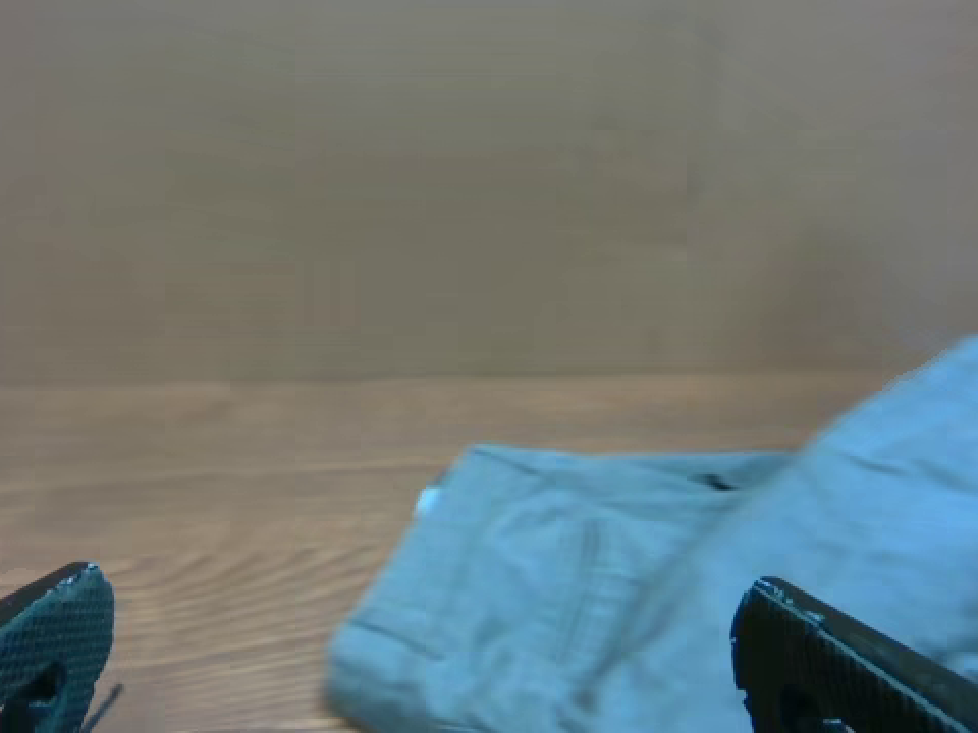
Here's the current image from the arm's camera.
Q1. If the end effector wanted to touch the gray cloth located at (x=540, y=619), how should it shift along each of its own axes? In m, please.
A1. right by 0.055 / down by 0.178 / forward by 0.163

